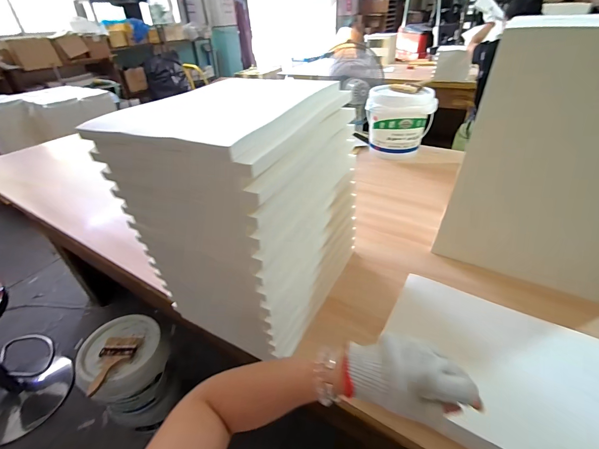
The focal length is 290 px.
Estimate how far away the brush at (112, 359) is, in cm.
92.7
